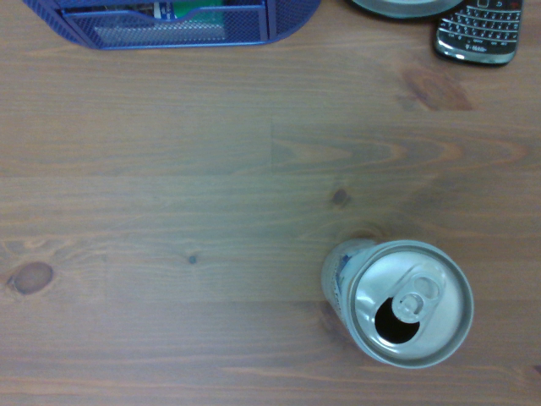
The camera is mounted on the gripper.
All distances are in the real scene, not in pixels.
Between the spot at [277, 374] and the spot at [300, 124], the distance is 17 centimeters.
The z-distance from the camera to the spot at [300, 124] is 36 centimeters.
The spot at [420, 373] has a depth from the camera of 36 centimeters.
In camera coordinates, the spot at [397, 157] has a depth of 36 centimeters.
